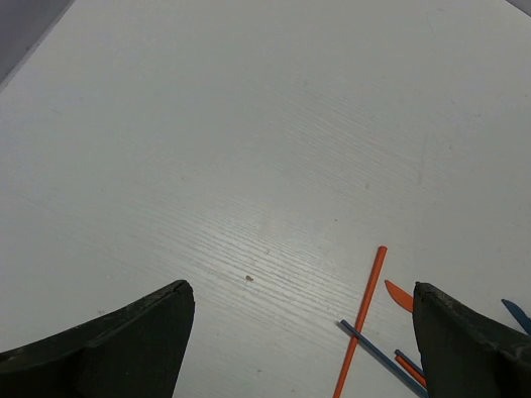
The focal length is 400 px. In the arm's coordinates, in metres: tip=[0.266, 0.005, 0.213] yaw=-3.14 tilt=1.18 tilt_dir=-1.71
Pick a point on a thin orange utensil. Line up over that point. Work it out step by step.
Thin orange utensil: pixel (402, 298)
Spot straight below the gripper: (233, 326)
Error right in the picture ≈ 0.161 m
Error up in the picture ≈ 0.031 m
Picture right, in the arm's axes = (cos(yaw), sin(yaw)) = (cos(-3.14), sin(-3.14)) = (-1.000, -0.002)
Picture up, in the arm's axes = (-sin(yaw), cos(yaw)) = (0.002, -1.000)
Move = error right × picture right + error up × picture up = 0.161 × (-1.000, -0.002) + 0.031 × (0.002, -1.000) = (-0.161, -0.031) m
Target = tip + move = (0.266, 0.005) + (-0.161, -0.031) = (0.105, -0.026) m
Length of the move = √((-0.161)² + (-0.031)²) = 0.164 m
Lined up before the move (within 0.02 m)? 0.164 ≥ 0.02, so no
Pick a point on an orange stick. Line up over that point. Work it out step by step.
Orange stick: pixel (382, 250)
Spot straight below the gripper: (233, 326)
Error right in the picture ≈ 0.140 m
Error up in the picture ≈ 0.077 m
Picture right, in the arm's axes = (cos(yaw), sin(yaw)) = (cos(-3.14), sin(-3.14)) = (-1.000, -0.002)
Picture up, in the arm's axes = (-sin(yaw), cos(yaw)) = (0.002, -1.000)
Move = error right × picture right + error up × picture up = 0.140 × (-1.000, -0.002) + 0.077 × (0.002, -1.000) = (-0.140, -0.077) m
Target = tip + move = (0.266, 0.005) + (-0.140, -0.077) = (0.126, -0.072) m
Length of the move = √((-0.140)² + (-0.077)²) = 0.160 m
Lined up before the move (within 0.02 m)? 0.160 ≥ 0.02, so no
